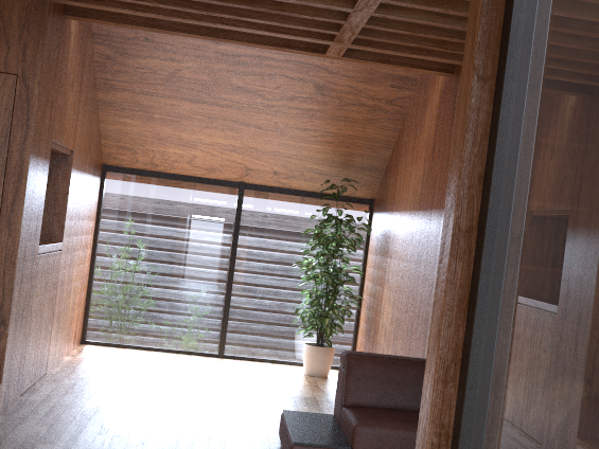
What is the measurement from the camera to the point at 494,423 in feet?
6.04

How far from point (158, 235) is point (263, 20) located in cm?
357

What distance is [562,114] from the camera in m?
1.67

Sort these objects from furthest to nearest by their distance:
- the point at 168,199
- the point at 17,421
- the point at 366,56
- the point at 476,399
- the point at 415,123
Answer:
the point at 168,199, the point at 415,123, the point at 366,56, the point at 17,421, the point at 476,399

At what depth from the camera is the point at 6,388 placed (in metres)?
5.36

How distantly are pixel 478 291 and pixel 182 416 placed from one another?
4006mm

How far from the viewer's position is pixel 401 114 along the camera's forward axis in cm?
735

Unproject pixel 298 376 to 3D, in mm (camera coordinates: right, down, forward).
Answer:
(-7, 1255, 7758)

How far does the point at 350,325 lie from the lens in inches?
332

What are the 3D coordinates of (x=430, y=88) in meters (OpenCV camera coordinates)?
(0.92, -0.95, 6.51)

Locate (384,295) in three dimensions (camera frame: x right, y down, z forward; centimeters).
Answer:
(66, 56, 731)

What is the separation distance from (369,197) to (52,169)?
2920mm

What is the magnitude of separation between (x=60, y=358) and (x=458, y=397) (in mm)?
5641

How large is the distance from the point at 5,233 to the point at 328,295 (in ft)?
10.5

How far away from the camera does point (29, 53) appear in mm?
5217

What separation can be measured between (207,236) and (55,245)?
2.12m

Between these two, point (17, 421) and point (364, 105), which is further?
point (364, 105)

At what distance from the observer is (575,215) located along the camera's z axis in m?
1.55

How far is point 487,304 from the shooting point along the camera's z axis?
198cm

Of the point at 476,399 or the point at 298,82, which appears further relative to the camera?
the point at 298,82

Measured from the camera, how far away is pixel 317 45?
5.80 metres

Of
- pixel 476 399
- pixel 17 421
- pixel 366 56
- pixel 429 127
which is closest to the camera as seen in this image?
pixel 476 399

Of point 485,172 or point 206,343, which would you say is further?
point 206,343
